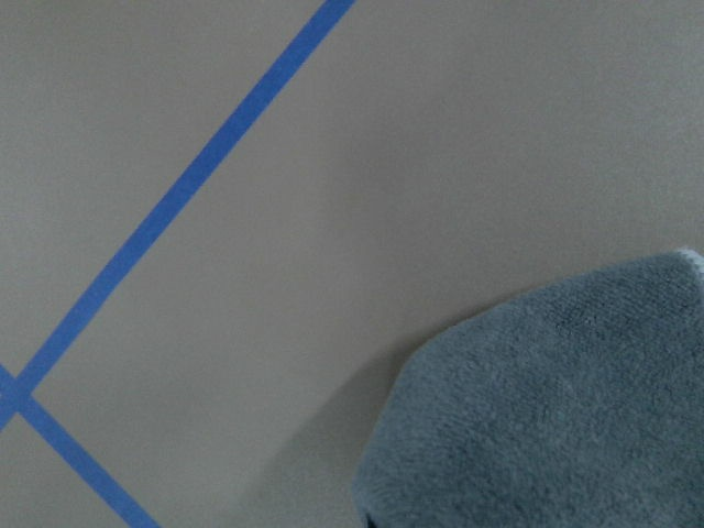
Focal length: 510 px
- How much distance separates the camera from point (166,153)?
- About 9 inches.
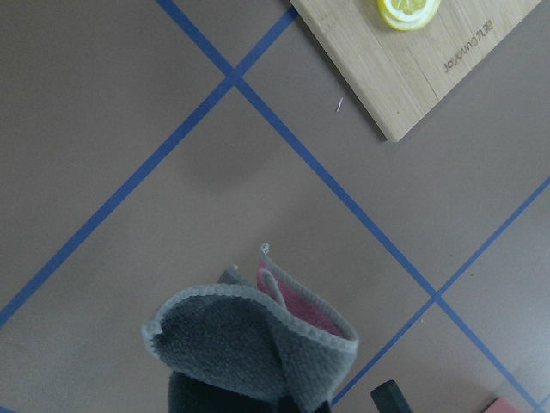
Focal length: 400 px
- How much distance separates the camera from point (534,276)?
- About 23 inches.
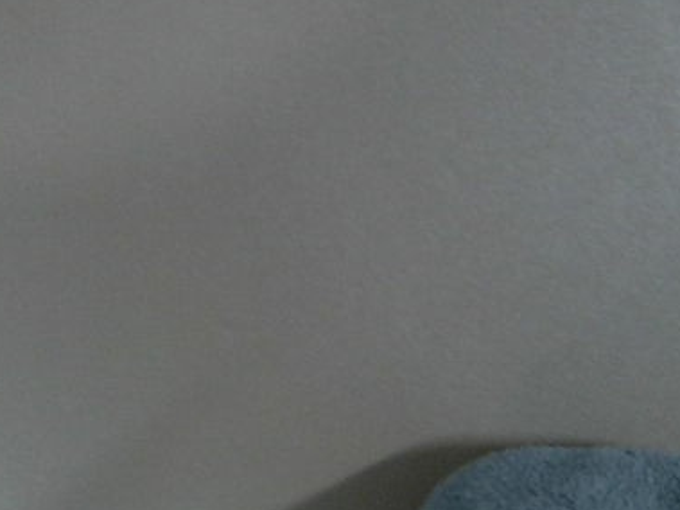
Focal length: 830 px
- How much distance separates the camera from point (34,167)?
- About 7 inches.
